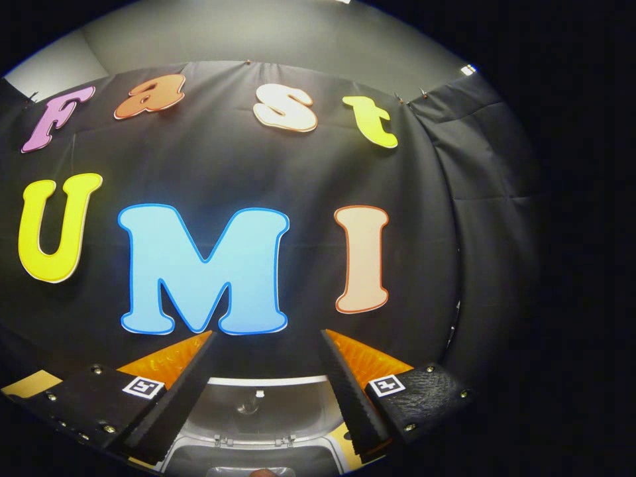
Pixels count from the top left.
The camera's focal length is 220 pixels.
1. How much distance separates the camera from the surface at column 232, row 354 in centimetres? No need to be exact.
approximately 35 cm
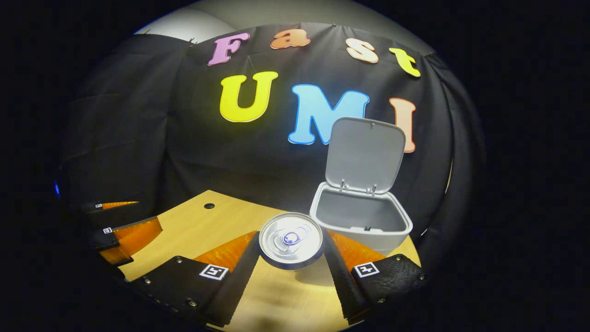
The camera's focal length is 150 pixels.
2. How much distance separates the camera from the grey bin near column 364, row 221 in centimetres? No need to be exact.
approximately 38 cm
